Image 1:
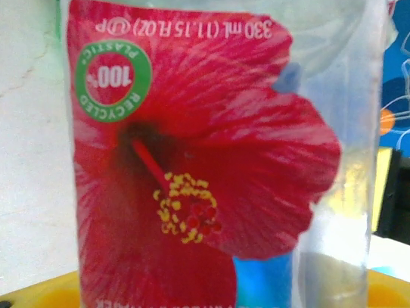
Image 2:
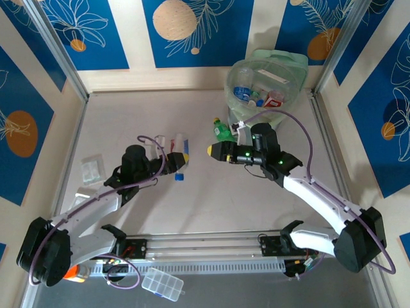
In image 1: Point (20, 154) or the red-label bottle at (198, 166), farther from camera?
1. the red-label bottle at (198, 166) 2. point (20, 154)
2
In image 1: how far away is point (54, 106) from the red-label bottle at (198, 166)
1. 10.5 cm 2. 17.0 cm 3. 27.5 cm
3
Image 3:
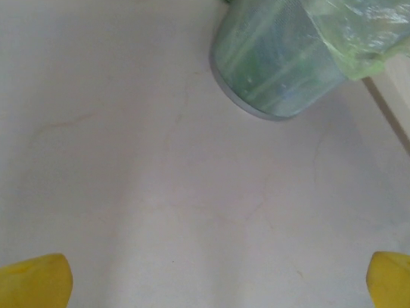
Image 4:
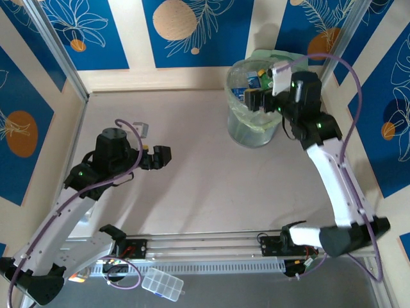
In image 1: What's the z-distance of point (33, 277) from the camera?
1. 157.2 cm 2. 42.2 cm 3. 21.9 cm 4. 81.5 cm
3
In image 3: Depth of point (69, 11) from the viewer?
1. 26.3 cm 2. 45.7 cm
2
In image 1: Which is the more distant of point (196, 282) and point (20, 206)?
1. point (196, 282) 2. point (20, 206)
2
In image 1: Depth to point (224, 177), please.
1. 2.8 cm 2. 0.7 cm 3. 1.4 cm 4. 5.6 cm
4
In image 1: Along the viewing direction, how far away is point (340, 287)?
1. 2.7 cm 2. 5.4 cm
2
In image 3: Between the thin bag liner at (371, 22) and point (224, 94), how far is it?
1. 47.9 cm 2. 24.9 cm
2
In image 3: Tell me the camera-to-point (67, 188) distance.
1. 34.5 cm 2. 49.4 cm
1
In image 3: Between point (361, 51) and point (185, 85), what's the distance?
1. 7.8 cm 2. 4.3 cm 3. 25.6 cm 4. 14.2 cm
3
